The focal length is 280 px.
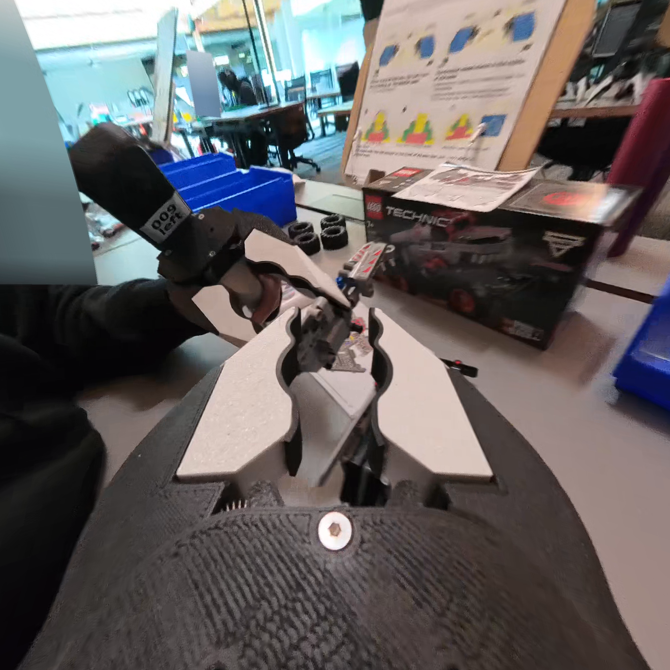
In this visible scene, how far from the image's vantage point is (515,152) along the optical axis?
349 mm

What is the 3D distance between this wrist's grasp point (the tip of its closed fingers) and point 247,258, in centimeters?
10.3

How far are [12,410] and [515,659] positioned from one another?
0.371 metres

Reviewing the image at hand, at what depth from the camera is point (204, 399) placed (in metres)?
0.081

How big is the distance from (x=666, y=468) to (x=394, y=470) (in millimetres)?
286

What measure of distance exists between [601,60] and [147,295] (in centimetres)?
377.1

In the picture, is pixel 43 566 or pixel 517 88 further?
pixel 517 88

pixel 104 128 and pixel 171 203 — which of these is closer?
pixel 104 128

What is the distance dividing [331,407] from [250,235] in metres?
0.185

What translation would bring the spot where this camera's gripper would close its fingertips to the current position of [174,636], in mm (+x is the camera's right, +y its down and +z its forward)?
(-22, 56, -114)

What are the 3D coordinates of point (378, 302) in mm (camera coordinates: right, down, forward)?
(64, -49, 419)

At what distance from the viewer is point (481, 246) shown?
29.7 cm

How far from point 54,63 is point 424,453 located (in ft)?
21.856

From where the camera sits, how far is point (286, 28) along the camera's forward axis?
468.5 centimetres

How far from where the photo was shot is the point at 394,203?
35.0 cm

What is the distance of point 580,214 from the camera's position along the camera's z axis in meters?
0.233

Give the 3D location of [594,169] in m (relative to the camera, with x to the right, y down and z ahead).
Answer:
(1.309, -0.838, 1.420)

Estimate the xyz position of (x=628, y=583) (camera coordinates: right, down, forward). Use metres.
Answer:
(0.183, 0.154, 0.175)

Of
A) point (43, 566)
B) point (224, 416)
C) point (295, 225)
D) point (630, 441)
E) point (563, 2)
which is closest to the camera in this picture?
point (224, 416)

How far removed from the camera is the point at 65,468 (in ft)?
0.813

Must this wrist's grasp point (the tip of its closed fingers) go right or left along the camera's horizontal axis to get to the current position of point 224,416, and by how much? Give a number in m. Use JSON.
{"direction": "left", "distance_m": 0.030}

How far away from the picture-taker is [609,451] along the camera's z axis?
22.9 centimetres

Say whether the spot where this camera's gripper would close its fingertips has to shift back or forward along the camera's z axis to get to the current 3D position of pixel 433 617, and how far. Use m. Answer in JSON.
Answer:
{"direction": "back", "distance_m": 0.112}

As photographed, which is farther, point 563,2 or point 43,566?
point 563,2

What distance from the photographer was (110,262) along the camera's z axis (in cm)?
69.0

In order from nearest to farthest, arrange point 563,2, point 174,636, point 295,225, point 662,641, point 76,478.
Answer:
point 174,636 → point 662,641 → point 76,478 → point 563,2 → point 295,225

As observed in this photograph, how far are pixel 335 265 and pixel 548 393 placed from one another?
37.1 centimetres
